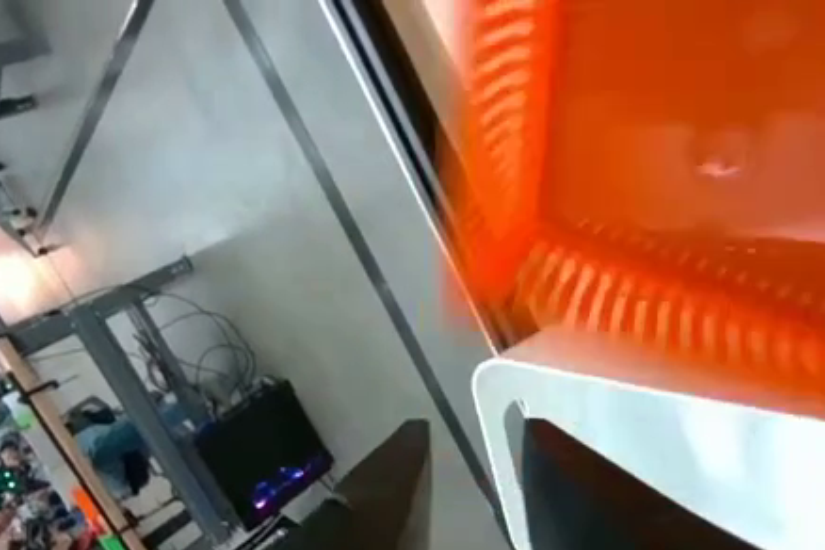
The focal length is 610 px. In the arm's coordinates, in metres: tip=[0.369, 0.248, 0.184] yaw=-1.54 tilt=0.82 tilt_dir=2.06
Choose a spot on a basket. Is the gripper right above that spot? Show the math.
Basket: pixel (756, 115)
Where the gripper would land: (813, 166)
Offset right in the picture ≈ -0.024 m
Offset up in the picture ≈ 0.011 m
Picture right, in the arm's axes = (cos(yaw), sin(yaw)) = (cos(-1.54), sin(-1.54)) = (0.031, -1.000)
Picture up, in the arm's axes = (-sin(yaw), cos(yaw)) = (1.000, 0.031)
Move = offset right × picture right + offset up × picture up = -0.024 × (0.031, -1.000) + 0.011 × (1.000, 0.031) = (0.010, 0.024) m
Target = tip + move = (0.369, 0.248) + (0.010, 0.024) = (0.379, 0.272) m
Distance to move = √(0.010² + 0.024²) = 0.026 m
Lined up (within 0.02 m)? 0.026 ≥ 0.02, so no
